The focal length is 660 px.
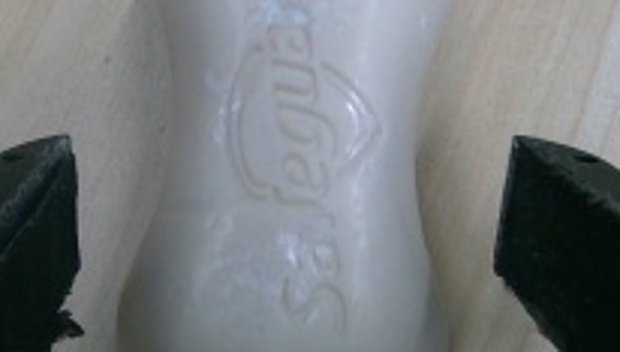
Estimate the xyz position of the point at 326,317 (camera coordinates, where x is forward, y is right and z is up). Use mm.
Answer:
(93, 2, -20)

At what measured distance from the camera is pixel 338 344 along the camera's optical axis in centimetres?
9.4

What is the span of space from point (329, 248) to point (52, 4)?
3.20 inches

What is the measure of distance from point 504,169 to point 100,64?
8.2 centimetres

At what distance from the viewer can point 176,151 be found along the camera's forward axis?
100 mm

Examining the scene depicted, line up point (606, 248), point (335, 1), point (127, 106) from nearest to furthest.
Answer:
point (606, 248) < point (335, 1) < point (127, 106)

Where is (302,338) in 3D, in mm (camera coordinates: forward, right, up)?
(93, -1, -23)

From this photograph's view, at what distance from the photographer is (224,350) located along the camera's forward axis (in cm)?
9.3

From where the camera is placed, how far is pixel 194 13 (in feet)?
0.336

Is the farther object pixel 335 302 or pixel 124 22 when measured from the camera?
pixel 124 22

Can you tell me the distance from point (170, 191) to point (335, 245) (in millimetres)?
26

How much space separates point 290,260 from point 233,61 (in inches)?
1.21

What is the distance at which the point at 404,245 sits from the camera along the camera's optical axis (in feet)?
0.325

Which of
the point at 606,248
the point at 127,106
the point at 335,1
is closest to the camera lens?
the point at 606,248

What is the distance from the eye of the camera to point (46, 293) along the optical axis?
81 millimetres

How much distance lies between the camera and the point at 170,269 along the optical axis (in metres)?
0.095

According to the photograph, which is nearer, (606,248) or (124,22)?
(606,248)

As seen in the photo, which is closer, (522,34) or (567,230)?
(567,230)

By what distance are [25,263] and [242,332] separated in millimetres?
32

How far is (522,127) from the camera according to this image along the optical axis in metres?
0.130

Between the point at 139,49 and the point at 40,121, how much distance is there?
2.5 cm

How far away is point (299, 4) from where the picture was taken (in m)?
0.100

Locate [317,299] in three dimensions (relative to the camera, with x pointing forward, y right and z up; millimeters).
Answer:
(93, 1, -17)
